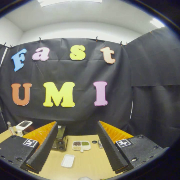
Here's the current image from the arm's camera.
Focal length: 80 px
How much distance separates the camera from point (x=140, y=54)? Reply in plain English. The depth at point (x=140, y=54) is 72.0 cm.
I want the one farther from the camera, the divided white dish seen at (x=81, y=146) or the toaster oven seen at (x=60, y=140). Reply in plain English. Between the divided white dish seen at (x=81, y=146) and the toaster oven seen at (x=60, y=140), the object deeper in the scene is the divided white dish.
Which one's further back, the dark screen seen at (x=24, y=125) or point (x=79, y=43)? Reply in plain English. Comparing how far the dark screen seen at (x=24, y=125) and point (x=79, y=43) are from the camera, the farther is point (x=79, y=43).
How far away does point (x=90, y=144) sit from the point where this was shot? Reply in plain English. In this image, the depth of point (x=90, y=144) is roughly 57.9 cm.
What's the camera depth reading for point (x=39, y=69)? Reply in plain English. Along the camera's viewing axis, point (x=39, y=69) is 77.1 cm out.
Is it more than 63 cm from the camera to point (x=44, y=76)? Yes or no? yes
